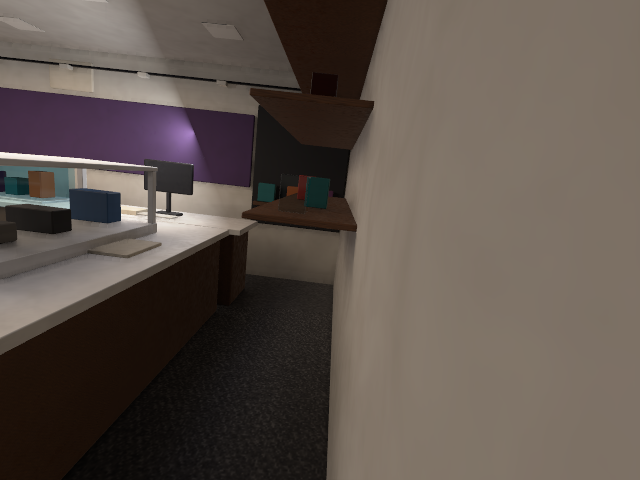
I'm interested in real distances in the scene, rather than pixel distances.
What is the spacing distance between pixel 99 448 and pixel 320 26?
2.969m

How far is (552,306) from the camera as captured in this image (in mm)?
208

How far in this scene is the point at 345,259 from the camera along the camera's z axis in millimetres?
2686

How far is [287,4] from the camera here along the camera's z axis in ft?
6.002

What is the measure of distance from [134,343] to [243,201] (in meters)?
3.206

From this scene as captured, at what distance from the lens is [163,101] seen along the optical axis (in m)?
4.884

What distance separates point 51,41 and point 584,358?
6.669 meters

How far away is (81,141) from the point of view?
5.022 meters

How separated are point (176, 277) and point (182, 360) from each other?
77.1 cm

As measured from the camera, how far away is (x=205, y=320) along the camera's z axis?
11.547 feet

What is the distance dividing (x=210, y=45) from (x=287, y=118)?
8.325ft

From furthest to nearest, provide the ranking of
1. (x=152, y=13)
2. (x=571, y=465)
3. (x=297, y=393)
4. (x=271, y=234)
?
(x=271, y=234) > (x=152, y=13) > (x=297, y=393) > (x=571, y=465)

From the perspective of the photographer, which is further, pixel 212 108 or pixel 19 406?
pixel 212 108

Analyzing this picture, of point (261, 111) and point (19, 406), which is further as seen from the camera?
point (261, 111)

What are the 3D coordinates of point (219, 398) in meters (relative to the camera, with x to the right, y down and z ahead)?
(-0.773, 1.219, 2.427)

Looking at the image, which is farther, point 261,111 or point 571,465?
point 261,111

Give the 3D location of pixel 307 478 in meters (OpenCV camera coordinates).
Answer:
(-0.074, 1.412, 1.869)

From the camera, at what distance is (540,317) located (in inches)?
8.60

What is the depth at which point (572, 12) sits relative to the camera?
0.734 ft

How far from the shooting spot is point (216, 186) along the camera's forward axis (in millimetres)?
5092

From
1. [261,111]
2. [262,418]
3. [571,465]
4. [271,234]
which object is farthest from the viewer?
[271,234]

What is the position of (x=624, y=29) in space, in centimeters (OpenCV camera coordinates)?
(17.2, -11.9, 17.9)

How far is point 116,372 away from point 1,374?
0.812 metres
